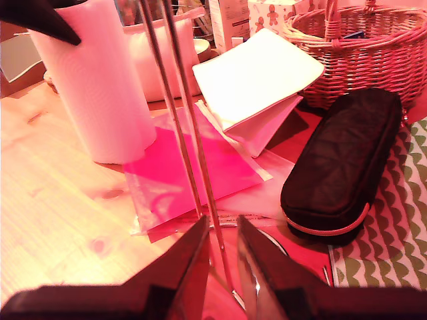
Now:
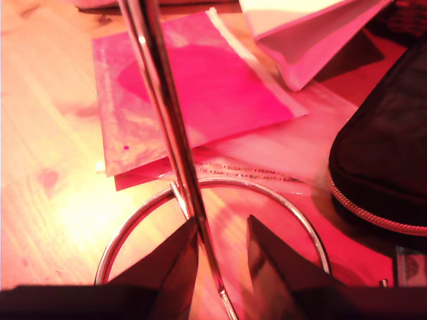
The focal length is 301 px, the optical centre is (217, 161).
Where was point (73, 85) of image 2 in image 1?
[93, 175]
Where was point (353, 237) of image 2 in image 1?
[305, 246]
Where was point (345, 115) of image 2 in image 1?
[288, 171]
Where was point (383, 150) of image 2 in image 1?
[307, 191]
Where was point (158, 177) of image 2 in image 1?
[175, 231]
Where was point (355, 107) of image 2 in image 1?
[293, 164]
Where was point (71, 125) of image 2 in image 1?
[101, 205]
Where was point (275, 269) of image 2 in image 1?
on the gripper
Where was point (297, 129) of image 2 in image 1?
[261, 184]
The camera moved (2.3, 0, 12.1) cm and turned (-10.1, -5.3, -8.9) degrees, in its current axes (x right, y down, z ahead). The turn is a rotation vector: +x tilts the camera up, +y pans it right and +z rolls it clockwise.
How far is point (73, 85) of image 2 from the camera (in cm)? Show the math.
In image 1: (93, 175)
Lens distortion: small
With the camera's turn undone = (93, 175) rotated by (10.1, 5.3, 8.9) degrees = (127, 105)
Disparity in x = 127 - 73 = 54 px
Pixels from centre = 127 - 217 = -90 px
Depth = (focal length * move right - pixels from centre * move ahead) / disparity = (301 * 2.3 - (-90) * 12.1) / 54 = (692.3 - (-1089)) / 54 = 1781.3 / 54 = 33.0 cm
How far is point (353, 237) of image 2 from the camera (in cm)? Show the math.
In image 1: (305, 246)
Lens distortion: small
With the camera's turn undone = (305, 246) rotated by (10.1, 5.3, 8.9) degrees = (322, 207)
Disparity in x = 322 - 353 = -31 px
Pixels from centre = 322 - 217 = 105 px
Depth = (focal length * move right - pixels from centre * move ahead) / disparity = (301 * 2.3 - 105 * 12.1) / (-31) = (692.3 - 1270.5) / (-31) = -578.2 / (-31) = 18.7 cm
